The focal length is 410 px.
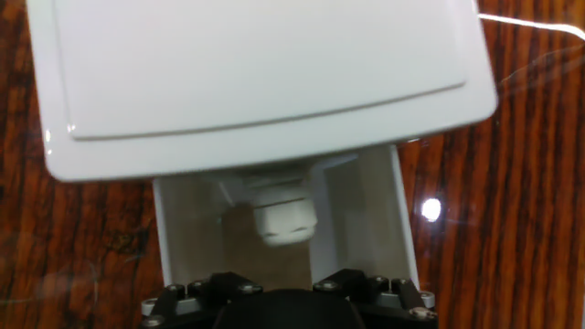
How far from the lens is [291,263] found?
27.7cm

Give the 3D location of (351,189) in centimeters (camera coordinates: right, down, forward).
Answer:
(4.8, 2.4, 35.0)

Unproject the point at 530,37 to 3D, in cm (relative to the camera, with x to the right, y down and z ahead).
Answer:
(21.0, -11.0, 37.1)

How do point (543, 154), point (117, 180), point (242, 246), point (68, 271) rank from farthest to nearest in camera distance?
point (543, 154) > point (68, 271) > point (242, 246) > point (117, 180)

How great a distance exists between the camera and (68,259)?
0.339m

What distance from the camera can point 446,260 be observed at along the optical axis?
1.158ft

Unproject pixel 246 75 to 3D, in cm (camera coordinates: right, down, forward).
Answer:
(-1.9, -3.3, 15.9)

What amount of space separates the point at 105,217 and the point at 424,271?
271 mm

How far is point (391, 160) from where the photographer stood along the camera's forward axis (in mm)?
264

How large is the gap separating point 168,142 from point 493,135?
0.995ft

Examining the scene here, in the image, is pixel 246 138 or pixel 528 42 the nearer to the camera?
pixel 246 138

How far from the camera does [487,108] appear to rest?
0.161 m

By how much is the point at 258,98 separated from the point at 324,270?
0.731 ft

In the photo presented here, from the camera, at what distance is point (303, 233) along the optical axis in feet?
0.589

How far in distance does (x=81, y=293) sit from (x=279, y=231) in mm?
244

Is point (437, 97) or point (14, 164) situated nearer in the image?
point (437, 97)

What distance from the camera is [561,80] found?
36.9 cm

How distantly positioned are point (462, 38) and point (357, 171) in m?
0.193

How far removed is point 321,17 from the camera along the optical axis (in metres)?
0.162

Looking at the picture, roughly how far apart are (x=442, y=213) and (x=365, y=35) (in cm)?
23.7

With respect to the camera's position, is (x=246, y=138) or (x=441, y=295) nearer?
(x=246, y=138)

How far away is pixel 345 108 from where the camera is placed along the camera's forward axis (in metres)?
0.158

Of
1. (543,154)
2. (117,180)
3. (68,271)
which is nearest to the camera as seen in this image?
(117,180)
